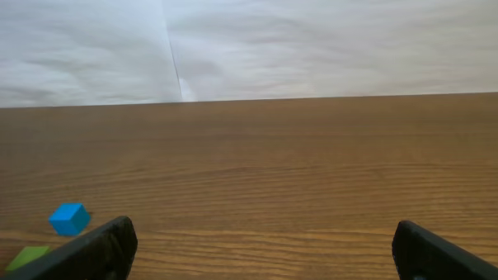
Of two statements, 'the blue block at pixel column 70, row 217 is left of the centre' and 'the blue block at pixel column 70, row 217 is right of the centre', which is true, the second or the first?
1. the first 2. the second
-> 1
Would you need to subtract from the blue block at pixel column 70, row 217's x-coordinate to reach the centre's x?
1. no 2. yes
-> 1
